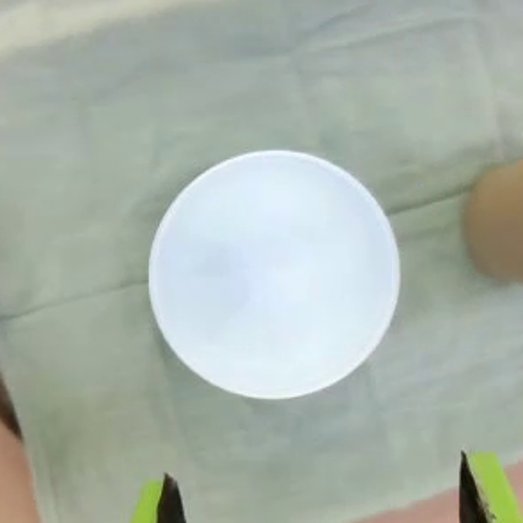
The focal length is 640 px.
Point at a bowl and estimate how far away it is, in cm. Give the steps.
Pixel: (273, 257)
Opposite edges: (149, 274), (398, 274)
Size in pixels = 398 - 149 = 249 px
True size ≈ 12.2 cm
Distance = focal length × true size / size in pixels = 640 × 12.2 / 249 = 31.4 cm
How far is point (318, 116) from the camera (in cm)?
33.1
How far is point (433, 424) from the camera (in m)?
0.361
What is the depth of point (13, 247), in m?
0.303
